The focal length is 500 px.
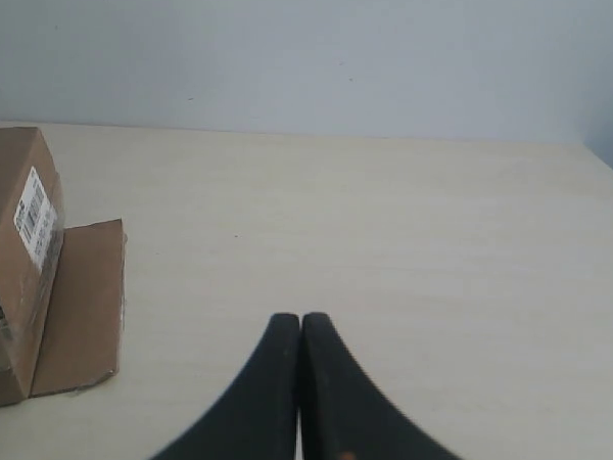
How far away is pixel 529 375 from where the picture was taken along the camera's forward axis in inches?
14.38

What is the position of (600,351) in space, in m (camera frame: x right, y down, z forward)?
(0.221, 0.091, 0.392)

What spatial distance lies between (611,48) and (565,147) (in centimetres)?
14.1

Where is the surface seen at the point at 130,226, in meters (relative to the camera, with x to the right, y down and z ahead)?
(-0.168, -0.004, 0.479)

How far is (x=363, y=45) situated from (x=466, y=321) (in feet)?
1.231

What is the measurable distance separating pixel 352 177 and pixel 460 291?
0.701 ft

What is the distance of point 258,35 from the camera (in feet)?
1.999

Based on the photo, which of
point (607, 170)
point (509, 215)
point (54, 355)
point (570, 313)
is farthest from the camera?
point (607, 170)

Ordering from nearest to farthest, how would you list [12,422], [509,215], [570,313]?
[12,422] → [570,313] → [509,215]

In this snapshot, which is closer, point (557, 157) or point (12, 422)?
point (12, 422)

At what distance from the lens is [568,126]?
2.307ft

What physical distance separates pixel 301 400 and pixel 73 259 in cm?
38.0

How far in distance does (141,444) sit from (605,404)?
301mm

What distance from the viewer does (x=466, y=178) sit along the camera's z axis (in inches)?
24.35

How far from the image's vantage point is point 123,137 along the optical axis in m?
0.647

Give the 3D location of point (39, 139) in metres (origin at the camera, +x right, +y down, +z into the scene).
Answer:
(-0.211, -0.072, 0.395)

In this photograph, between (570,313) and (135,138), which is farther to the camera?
(135,138)

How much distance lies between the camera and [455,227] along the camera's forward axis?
20.51 inches

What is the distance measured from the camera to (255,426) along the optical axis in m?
0.073

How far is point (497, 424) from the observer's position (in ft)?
1.079

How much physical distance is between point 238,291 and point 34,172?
0.176 m

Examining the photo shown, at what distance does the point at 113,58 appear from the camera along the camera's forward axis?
0.621 meters

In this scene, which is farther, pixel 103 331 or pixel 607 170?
pixel 607 170
